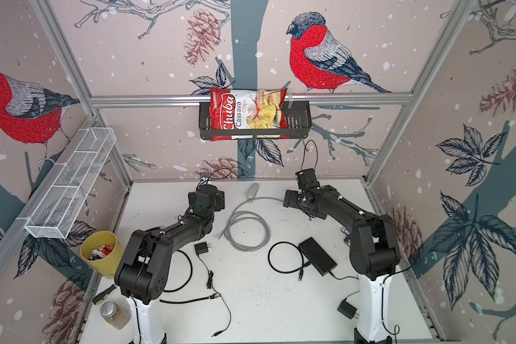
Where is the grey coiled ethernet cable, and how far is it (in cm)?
(233, 216), 108.3 cm
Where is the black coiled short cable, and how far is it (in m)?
(300, 270), 0.930 m
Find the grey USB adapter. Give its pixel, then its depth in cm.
(253, 191), 114.9 cm
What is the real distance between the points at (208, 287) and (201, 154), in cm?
59.2
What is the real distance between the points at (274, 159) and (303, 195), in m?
0.451
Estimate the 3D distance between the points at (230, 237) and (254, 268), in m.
0.155
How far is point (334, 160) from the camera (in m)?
1.208
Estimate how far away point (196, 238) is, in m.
0.709
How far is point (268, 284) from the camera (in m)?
0.902
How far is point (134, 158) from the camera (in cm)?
118.0
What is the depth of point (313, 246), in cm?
97.5
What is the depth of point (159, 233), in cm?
57.9
